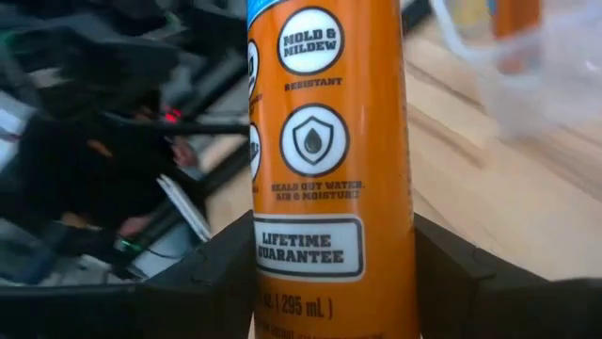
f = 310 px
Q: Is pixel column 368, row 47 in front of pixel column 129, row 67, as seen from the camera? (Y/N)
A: Y
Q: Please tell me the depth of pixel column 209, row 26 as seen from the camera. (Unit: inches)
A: 10.0 inches
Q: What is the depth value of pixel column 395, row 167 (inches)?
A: 3.1 inches
